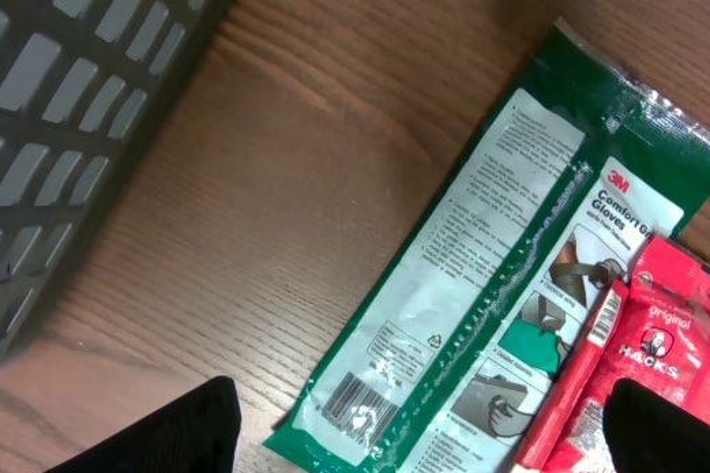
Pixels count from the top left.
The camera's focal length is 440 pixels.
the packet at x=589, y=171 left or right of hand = right
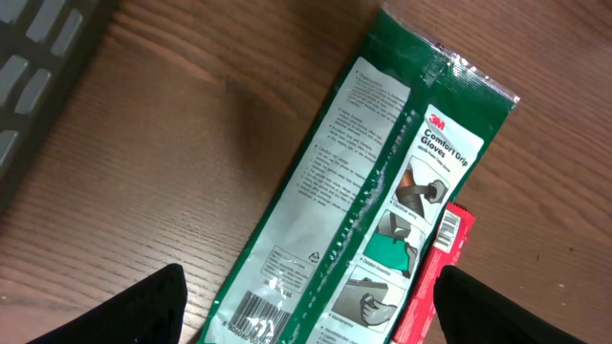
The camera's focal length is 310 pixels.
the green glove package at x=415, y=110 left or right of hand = right
